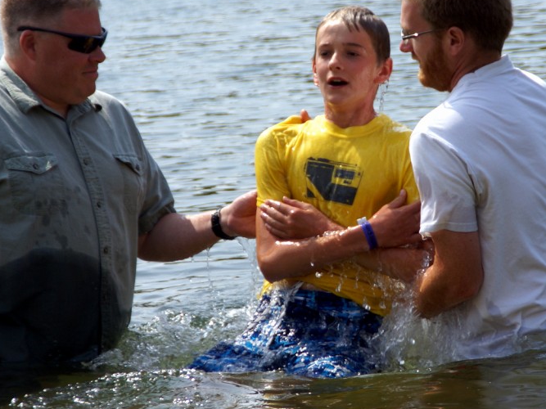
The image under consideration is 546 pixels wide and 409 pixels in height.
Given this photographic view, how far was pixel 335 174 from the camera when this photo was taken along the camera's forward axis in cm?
1098

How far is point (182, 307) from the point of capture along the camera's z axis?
1557 centimetres

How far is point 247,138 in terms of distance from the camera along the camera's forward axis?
2381 cm

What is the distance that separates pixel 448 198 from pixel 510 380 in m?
1.52

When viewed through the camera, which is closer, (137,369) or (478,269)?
(478,269)

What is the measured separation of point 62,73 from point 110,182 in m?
0.70

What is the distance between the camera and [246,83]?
1159 inches

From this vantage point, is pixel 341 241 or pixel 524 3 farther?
pixel 524 3

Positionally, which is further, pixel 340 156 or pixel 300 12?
pixel 300 12

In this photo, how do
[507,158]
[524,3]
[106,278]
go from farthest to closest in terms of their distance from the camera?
[524,3] → [106,278] → [507,158]

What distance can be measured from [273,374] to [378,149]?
140 centimetres

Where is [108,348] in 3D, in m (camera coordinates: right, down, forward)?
(-0.92, 0.81, 12.54)

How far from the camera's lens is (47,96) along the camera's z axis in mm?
11792

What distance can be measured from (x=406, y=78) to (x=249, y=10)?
44.0 feet

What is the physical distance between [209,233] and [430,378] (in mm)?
2114

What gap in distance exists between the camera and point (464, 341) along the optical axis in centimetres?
1094

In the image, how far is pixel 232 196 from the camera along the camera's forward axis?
1992 centimetres

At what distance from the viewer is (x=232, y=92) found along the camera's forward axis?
28769 mm

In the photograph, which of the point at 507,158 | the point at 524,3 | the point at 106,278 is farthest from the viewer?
the point at 524,3

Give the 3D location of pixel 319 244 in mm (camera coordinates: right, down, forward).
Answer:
(222, 193, 10715)

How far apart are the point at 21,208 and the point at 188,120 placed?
14939 millimetres

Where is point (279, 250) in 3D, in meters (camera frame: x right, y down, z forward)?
(0.03, 0.23, 10.99)

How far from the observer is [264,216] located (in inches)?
440
